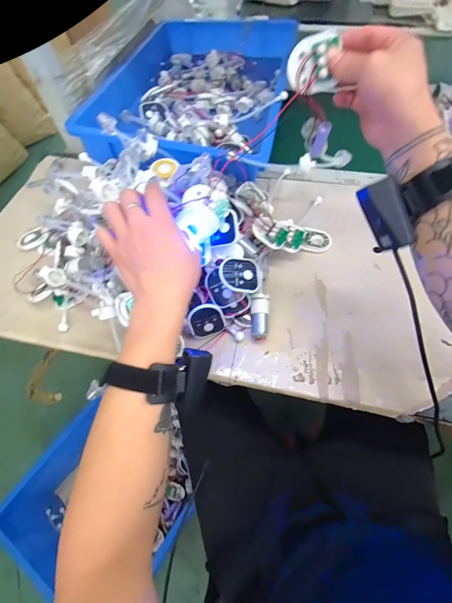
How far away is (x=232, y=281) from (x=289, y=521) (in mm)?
331

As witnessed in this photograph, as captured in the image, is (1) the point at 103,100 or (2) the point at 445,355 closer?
(2) the point at 445,355

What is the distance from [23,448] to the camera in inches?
51.24

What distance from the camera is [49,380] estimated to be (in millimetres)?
1234

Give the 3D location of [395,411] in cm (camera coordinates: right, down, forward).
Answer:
(21.5, 13.9, 38.1)

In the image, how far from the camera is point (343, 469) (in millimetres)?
455

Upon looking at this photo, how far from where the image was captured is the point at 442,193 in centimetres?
27.8

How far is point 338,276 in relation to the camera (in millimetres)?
483

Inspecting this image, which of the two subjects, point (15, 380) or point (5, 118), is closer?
point (15, 380)

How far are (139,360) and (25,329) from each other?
300mm

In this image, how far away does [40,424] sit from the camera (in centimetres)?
115.2

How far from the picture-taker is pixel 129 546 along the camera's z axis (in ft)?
0.769

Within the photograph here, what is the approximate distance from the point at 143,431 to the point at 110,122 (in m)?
0.472

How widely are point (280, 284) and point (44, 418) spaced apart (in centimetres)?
114.5

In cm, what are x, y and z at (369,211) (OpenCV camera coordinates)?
(14.4, -9.0, 30.2)

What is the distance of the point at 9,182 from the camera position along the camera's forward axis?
2.135m

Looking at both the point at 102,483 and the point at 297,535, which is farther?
the point at 297,535

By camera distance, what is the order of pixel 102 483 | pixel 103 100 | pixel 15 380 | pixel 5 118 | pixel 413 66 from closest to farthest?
pixel 102 483 → pixel 413 66 → pixel 103 100 → pixel 15 380 → pixel 5 118

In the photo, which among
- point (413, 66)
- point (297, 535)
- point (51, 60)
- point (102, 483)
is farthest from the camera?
point (51, 60)

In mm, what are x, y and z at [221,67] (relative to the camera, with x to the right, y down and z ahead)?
(-12, -624, 805)

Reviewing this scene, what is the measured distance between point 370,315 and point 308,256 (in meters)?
0.138

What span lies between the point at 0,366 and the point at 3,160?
142.3 centimetres

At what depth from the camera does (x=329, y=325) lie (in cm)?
44.4
